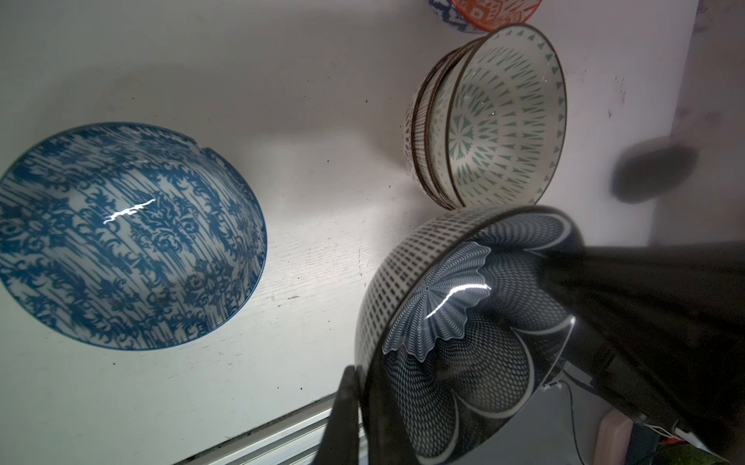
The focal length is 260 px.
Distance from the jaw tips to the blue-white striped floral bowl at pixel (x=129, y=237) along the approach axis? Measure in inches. about 3.5 inches
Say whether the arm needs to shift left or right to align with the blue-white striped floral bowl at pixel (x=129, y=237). left
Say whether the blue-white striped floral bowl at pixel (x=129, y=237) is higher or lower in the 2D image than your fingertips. higher
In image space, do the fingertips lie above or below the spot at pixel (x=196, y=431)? above
